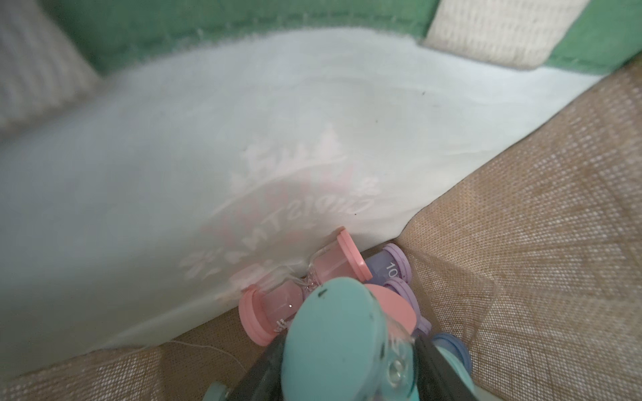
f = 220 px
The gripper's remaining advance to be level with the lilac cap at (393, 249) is 11.6 cm.
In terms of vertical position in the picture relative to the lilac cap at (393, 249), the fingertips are further down.
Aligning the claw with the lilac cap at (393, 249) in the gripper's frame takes 5.6 cm right and 4.1 cm down.
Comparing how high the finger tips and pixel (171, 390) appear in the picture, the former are higher.
